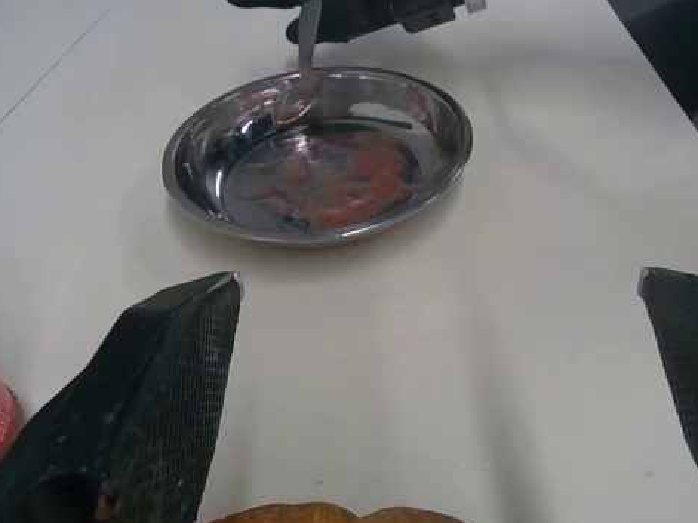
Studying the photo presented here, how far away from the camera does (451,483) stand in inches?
6.66

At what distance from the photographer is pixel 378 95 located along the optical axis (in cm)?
30.2

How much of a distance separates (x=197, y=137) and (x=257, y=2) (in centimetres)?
8.3

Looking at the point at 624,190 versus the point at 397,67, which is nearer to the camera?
the point at 624,190

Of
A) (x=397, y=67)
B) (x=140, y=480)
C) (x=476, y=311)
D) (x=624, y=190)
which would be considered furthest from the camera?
(x=397, y=67)

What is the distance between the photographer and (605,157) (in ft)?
0.90

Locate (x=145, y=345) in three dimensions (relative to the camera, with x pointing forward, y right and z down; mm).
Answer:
(72, -24, 10)

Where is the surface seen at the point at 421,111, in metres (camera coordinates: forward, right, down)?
(0.288, 0.036, -0.074)

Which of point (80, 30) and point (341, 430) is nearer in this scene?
point (341, 430)

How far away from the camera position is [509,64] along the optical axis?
1.151 ft

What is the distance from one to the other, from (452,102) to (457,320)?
0.385 ft

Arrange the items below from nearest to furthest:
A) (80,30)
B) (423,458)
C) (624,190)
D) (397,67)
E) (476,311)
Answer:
(423,458), (476,311), (624,190), (397,67), (80,30)

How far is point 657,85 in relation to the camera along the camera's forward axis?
0.32 meters

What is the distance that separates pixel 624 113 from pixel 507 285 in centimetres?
14.7

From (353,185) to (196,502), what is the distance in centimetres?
20.3

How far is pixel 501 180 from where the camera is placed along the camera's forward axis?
27.0cm

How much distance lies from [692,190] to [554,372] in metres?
0.12

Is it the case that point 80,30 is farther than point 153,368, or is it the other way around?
point 80,30

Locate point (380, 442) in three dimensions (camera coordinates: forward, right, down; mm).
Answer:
(181, 10, 55)

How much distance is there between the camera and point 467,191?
0.877 feet

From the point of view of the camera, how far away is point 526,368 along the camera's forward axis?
7.64 inches

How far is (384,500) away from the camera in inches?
6.60

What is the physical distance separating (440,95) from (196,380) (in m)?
0.23
